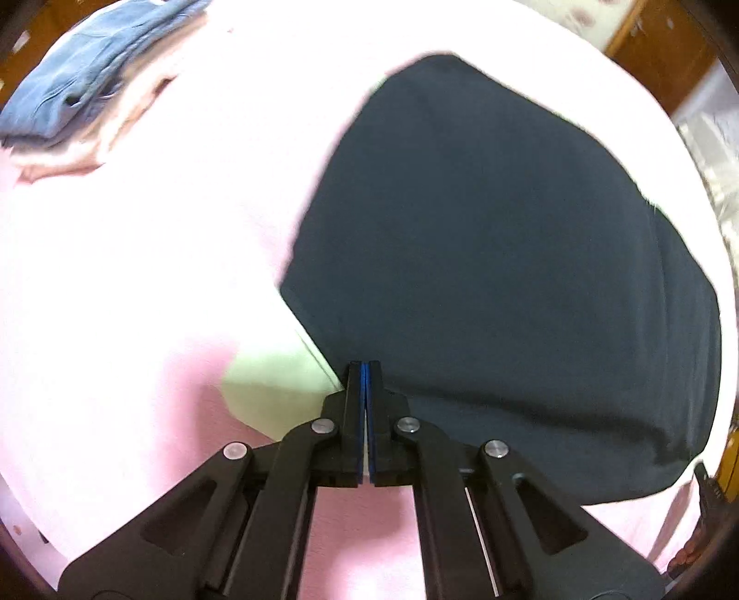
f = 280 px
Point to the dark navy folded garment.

(499, 259)

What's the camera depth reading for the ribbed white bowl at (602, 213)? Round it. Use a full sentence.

I don't see the ribbed white bowl anywhere in the frame.

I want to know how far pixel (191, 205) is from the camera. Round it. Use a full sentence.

Seen from the camera, pixel (191, 205) lies at a depth of 15 cm.

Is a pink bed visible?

Yes.

